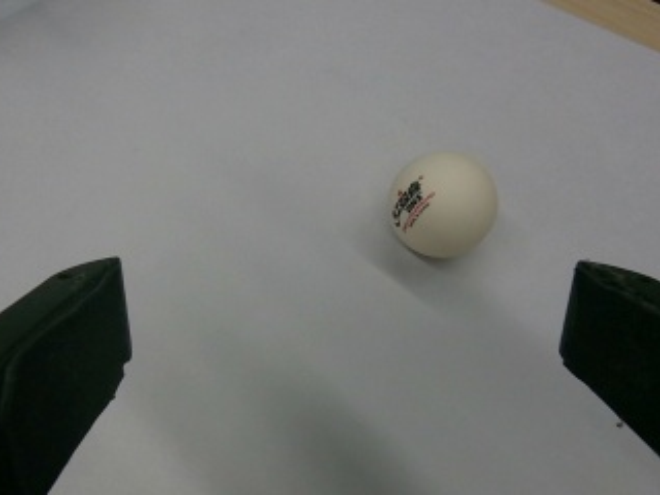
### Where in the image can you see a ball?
(442, 207)

